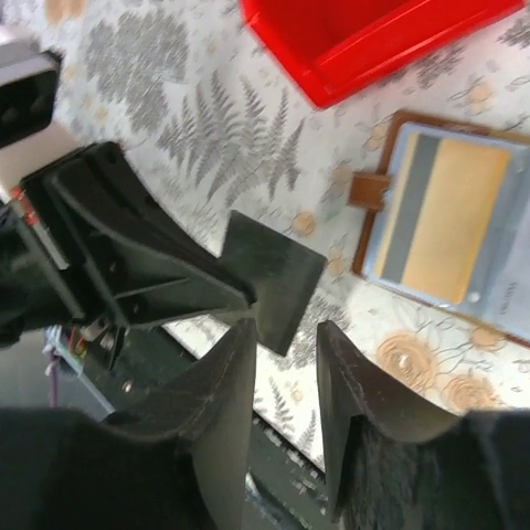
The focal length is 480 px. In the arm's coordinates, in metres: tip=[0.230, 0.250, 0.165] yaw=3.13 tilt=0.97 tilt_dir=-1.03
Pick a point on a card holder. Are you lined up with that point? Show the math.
Card holder: at (487, 242)
Going straight down, the gripper lands at: (449, 281)
Error right in the image ≈ 0.019 m
Error up in the image ≈ 0.022 m
Image right, in the arm's axes = (cos(yaw), sin(yaw)) = (cos(3.13), sin(3.13)) = (-1.000, 0.012)
Image up, in the arm's axes = (-sin(yaw), cos(yaw)) = (-0.012, -1.000)
Move = error right · image right + error up · image up = 0.019 · (-1.000, 0.012) + 0.022 · (-0.012, -1.000) = (-0.019, -0.022) m
New position = tip + move = (0.230, 0.250) + (-0.019, -0.022) = (0.211, 0.228) m
Length of the move = √((-0.019)² + (-0.022)²) = 0.029 m
Lined up (within 0.02 m)? 0.029 ≥ 0.02, so no
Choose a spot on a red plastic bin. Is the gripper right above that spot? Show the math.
Red plastic bin: at (324, 33)
Going straight down, the gripper lands at: (449, 281)
Error right in the image ≈ -0.079 m
Error up in the image ≈ 0.148 m
Image right, in the arm's axes = (cos(yaw), sin(yaw)) = (cos(3.13), sin(3.13)) = (-1.000, 0.012)
Image up, in the arm's axes = (-sin(yaw), cos(yaw)) = (-0.012, -1.000)
Move = error right · image right + error up · image up = -0.079 · (-1.000, 0.012) + 0.148 · (-0.012, -1.000) = (0.077, -0.149) m
New position = tip + move = (0.230, 0.250) + (0.077, -0.149) = (0.307, 0.101) m
Length of the move = √(0.077² + (-0.149)²) = 0.168 m
Lined up (within 0.02 m)? 0.168 ≥ 0.02, so no
